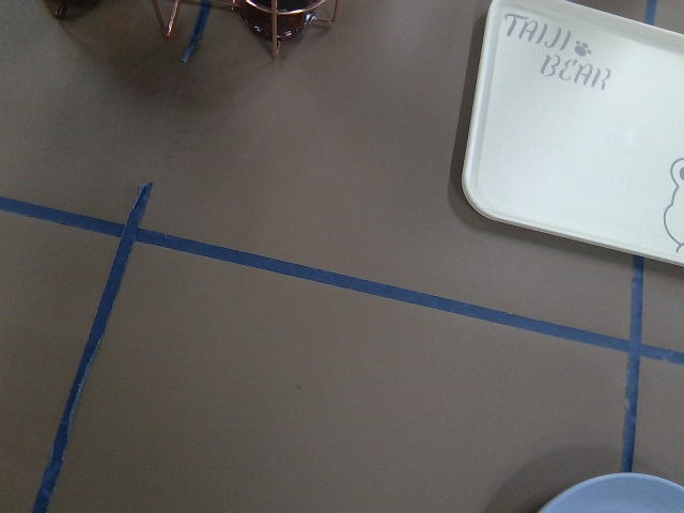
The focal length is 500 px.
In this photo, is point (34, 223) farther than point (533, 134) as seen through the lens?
No

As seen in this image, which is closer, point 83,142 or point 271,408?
point 271,408

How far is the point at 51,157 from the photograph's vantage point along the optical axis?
374 millimetres

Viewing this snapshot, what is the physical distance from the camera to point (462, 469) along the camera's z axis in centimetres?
36.0

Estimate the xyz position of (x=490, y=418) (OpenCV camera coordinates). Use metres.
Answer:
(0.110, 0.118, 0.370)

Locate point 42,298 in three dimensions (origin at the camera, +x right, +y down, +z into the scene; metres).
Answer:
(-0.212, 0.028, 0.350)

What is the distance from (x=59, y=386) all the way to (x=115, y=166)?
0.164m

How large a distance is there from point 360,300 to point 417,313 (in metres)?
0.045

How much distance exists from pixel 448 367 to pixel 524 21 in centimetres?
31.8

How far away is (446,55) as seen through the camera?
435 mm

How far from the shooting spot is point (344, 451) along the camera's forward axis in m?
0.352

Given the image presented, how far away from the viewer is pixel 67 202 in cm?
36.8

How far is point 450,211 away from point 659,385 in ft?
0.706

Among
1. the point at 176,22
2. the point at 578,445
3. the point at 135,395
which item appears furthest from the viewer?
the point at 176,22

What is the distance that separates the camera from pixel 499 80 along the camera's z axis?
0.434 meters

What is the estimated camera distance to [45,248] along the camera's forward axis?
0.358 metres

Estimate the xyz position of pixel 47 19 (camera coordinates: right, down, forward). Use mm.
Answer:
(-238, -193, 398)

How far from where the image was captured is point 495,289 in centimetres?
39.3

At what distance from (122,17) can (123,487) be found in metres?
0.360

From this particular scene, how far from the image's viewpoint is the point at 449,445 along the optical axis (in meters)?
0.362

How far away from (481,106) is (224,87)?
215 millimetres

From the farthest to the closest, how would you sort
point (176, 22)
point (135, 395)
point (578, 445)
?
point (176, 22), point (578, 445), point (135, 395)

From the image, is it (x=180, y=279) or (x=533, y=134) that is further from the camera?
(x=533, y=134)
